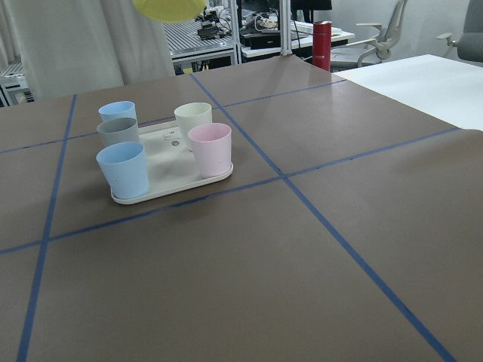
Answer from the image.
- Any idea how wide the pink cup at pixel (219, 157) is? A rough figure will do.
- Roughly 7 cm.
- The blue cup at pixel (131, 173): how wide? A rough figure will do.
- Roughly 7 cm.
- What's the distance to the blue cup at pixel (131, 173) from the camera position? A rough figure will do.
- Roughly 56 cm.
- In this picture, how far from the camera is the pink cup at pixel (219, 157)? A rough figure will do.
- Roughly 60 cm.
